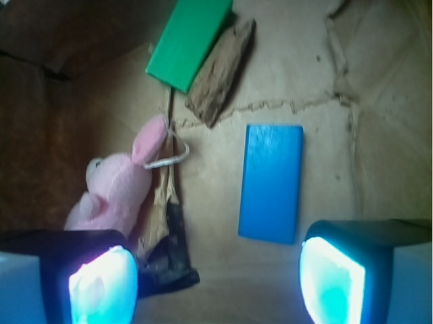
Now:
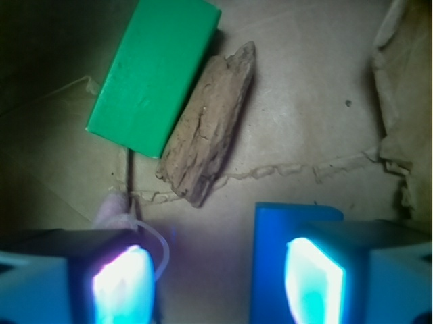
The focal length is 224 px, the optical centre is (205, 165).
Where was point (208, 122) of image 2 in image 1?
[217, 67]
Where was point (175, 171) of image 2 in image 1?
[196, 98]
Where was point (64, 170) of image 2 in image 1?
[129, 106]
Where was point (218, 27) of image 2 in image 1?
[233, 9]
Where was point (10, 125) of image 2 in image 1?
[94, 78]
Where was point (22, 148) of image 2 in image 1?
[102, 93]
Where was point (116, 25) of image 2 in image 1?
[167, 11]
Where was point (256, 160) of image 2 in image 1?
[252, 98]
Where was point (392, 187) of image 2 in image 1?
[345, 116]
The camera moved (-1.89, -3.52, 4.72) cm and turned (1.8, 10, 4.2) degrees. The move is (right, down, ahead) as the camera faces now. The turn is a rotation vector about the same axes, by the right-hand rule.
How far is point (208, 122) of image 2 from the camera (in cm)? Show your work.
In image 1: (217, 67)
Lens distortion: small
Without the rotation = (217, 67) rotated by (-1.8, -10, -4.2) degrees = (171, 75)
Disparity in y = 75 - 122 = -47 px
Pixels from centre = 75 - 165 = -90 px
Depth = (focal length * move down - pixels from centre * move ahead) / disparity = (224 * (-3.52) - (-90) * 4.72) / (-47) = (-788.48 - (-424.8)) / (-47) = -363.68 / (-47) = 7.7 cm
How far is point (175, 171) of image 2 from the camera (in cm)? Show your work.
In image 1: (196, 98)
Lens distortion: small
Without the rotation = (196, 98) rotated by (-1.8, -10, -4.2) degrees = (152, 106)
Disparity in y = 106 - 171 = -65 px
Pixels from centre = 106 - 165 = -59 px
Depth = (focal length * move down - pixels from centre * move ahead) / disparity = (224 * (-3.52) - (-59) * 4.72) / (-65) = (-788.48 - (-278.48)) / (-65) = -510 / (-65) = 7.8 cm
